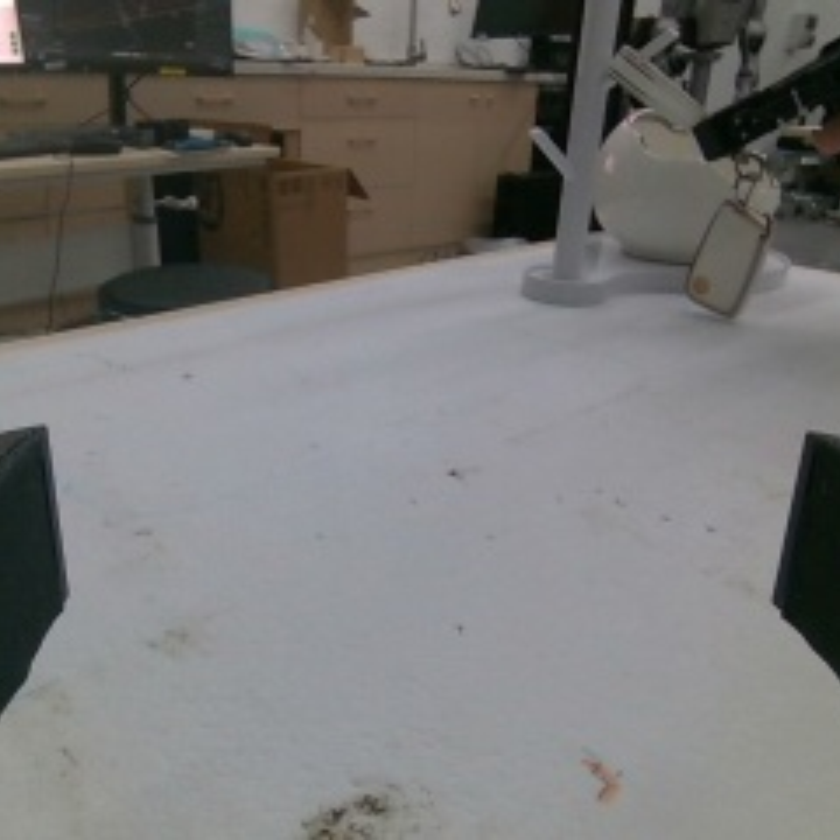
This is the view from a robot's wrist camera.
the tag located at [736, 236] est. width	36 millimetres
physical length of the tag located at [736, 236]	63 millimetres
the tag located at [736, 236] distance from viewpoint	474 millimetres
